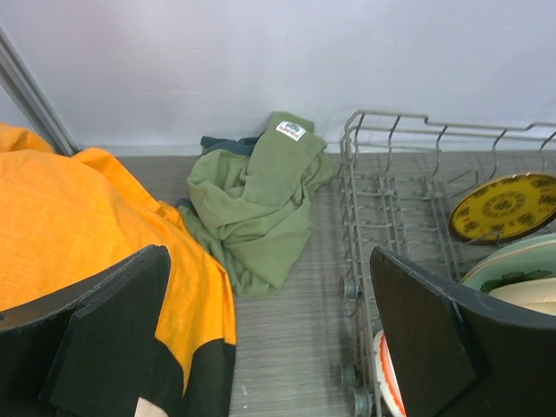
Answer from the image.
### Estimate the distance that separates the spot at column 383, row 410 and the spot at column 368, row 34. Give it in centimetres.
46.5 cm.

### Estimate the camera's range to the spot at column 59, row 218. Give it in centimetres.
30.2 cm.

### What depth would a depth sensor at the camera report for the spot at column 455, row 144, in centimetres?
64.9 cm.

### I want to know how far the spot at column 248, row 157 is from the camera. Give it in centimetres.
54.3 cm.

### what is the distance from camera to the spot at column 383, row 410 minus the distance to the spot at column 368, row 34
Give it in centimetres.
-10.9 cm.

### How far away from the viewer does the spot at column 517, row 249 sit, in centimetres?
37.0 cm.

